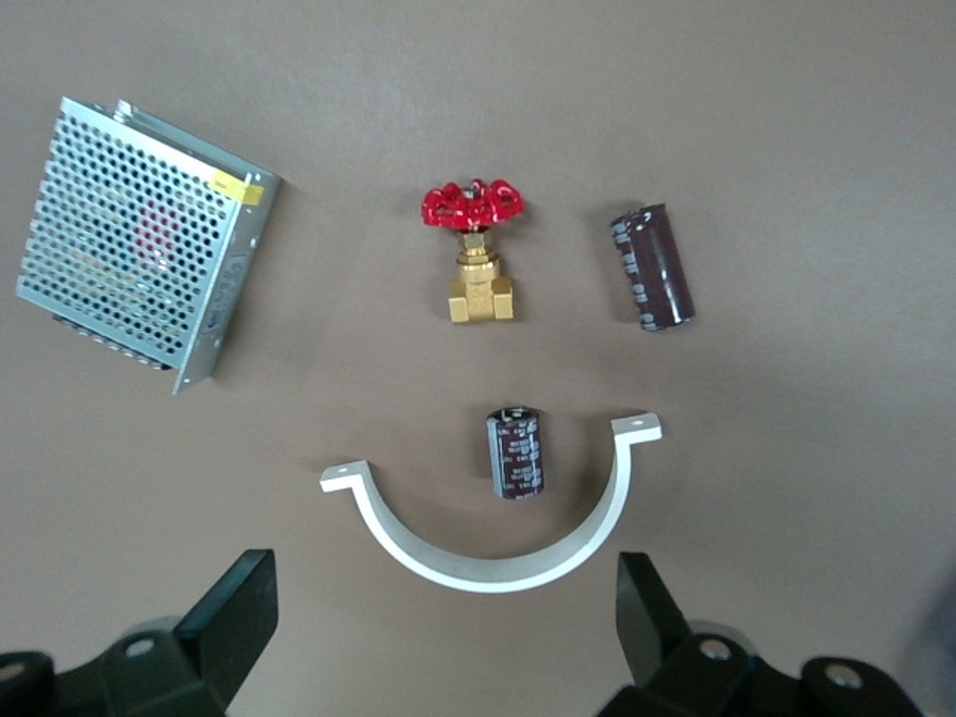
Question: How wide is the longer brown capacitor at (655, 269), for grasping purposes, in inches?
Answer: 1.1 in

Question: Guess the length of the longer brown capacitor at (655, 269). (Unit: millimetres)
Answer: 63 mm

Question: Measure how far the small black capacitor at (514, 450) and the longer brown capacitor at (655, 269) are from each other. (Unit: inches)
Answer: 4.8 in

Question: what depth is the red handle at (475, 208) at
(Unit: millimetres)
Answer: 280 mm

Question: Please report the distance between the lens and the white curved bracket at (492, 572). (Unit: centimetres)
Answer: 36.0 cm

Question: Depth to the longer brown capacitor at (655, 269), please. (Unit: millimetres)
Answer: 297 mm

